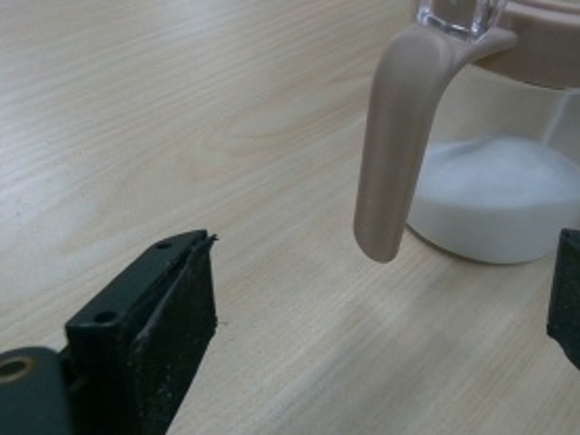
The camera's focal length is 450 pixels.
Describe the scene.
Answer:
A clear container with a beige handle and lid stands at the upper right on a light wooden surface, with white powdery contents inside. Dark gripper fingers show at the lower left and the right edge.
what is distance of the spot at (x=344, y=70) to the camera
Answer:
10.3 in
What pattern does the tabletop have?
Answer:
Light wood grain
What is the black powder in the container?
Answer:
The powder in the container is white, not black.
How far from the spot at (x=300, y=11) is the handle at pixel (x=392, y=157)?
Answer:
9.6 in
